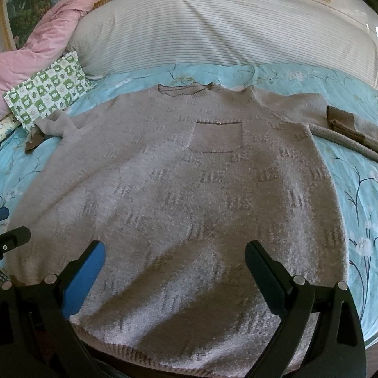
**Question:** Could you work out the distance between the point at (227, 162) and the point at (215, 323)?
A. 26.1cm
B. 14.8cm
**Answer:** B

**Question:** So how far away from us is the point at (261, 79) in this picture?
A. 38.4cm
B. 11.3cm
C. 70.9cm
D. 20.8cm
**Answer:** A

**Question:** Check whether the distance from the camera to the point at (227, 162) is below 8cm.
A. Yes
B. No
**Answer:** B

